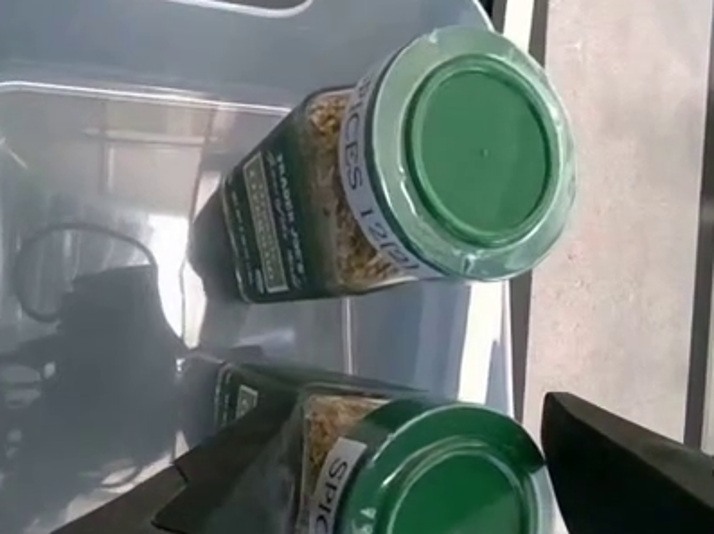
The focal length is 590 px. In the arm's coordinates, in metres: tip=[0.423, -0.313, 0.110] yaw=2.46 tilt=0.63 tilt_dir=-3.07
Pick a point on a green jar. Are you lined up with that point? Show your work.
Green jar: at (410, 511)
Spot straight below the gripper: (430, 420)
Offset right in the picture ≈ -0.014 m
Offset up in the picture ≈ -0.011 m
Picture right, in the arm's axes = (cos(yaw), sin(yaw)) = (cos(2.46), sin(2.46)) = (-0.777, 0.630)
Picture up, in the arm's axes = (-sin(yaw), cos(yaw)) = (-0.630, -0.777)
Move = offset right × picture right + offset up × picture up = -0.014 × (-0.777, 0.630) + (-0.011) × (-0.630, -0.777) = (0.018, 0.000) m
Goal = tip + move = (0.423, -0.313) + (0.018, 0.000) = (0.441, -0.313) m
Distance to move = √(0.018² + 0.000²) = 0.018 m
Lined up (within 0.02 m)? 0.018 < 0.02, so yes
